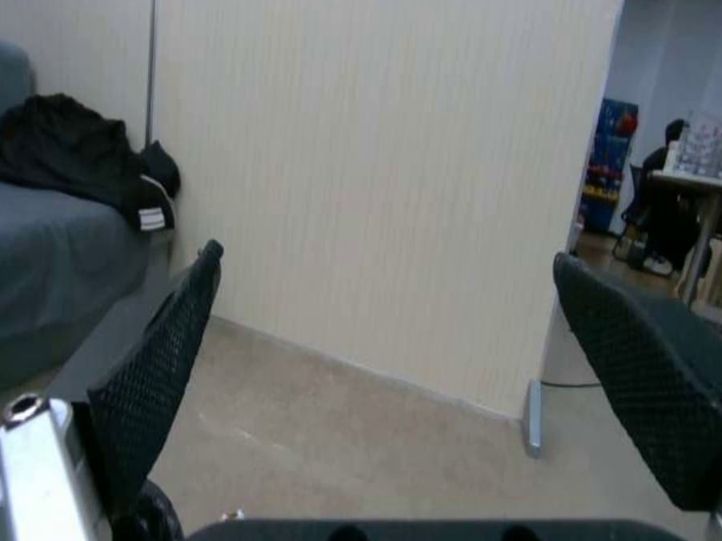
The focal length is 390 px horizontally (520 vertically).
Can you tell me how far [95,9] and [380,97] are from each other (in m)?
0.943

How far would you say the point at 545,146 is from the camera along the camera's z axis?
1044 millimetres

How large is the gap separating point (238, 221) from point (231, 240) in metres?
0.055

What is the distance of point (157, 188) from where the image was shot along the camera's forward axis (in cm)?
119.9

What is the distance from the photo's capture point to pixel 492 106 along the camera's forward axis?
105.5 cm

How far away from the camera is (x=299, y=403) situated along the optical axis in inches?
40.42

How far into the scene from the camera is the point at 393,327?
47.52 inches

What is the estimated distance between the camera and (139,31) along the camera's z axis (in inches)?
47.92

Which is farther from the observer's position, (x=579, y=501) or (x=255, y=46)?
(x=255, y=46)

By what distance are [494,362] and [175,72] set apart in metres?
1.185

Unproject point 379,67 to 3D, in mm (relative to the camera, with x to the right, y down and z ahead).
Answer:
(53, -426, 1097)

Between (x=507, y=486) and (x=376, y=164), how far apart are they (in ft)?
2.356

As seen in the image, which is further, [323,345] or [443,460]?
[323,345]

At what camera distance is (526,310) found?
111.9 centimetres

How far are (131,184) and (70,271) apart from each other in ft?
0.969

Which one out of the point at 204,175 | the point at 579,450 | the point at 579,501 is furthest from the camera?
the point at 204,175

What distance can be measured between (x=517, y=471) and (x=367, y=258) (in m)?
0.589

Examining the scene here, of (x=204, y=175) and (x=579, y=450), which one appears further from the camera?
(x=204, y=175)

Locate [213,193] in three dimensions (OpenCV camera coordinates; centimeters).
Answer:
(-47.5, -18.6, 125.8)

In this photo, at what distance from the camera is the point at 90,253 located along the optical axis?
94.4cm

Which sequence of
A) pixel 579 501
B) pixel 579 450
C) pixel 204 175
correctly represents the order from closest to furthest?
pixel 579 501, pixel 579 450, pixel 204 175

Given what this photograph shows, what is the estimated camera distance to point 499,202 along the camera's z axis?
3.573ft

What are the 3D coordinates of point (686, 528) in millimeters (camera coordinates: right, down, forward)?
(767, 456, 910)
